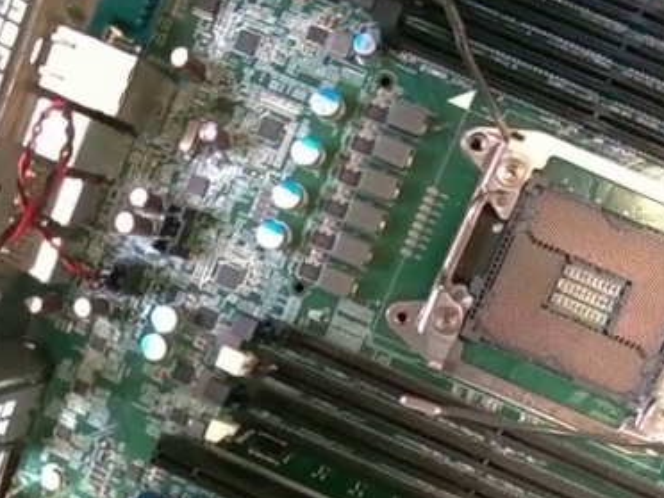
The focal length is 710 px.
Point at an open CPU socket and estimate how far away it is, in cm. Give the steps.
Location: (577, 295)
Edges: (543, 413), (644, 171)
Size in the image = √((644 - 543)² + (413 - 171)²) = 262 px
Physical size ≈ 7.8 cm
Depth = focal length · physical size / size in the image = 710 · 7.8 / 262 = 21.1 cm
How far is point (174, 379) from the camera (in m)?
0.22
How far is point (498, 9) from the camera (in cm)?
20.2
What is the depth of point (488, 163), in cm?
20.4
